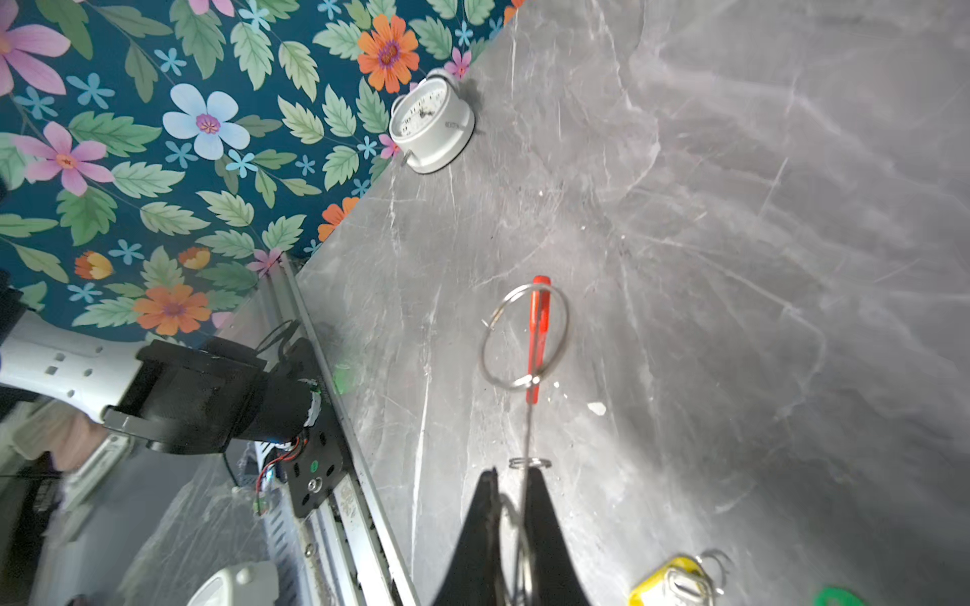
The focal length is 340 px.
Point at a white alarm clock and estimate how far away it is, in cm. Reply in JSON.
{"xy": [433, 122], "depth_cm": 43.1}
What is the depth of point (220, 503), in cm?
39.1
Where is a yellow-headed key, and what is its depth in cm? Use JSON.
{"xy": [672, 579], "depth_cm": 19.3}
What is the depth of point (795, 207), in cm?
24.2
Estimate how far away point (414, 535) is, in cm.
6.8
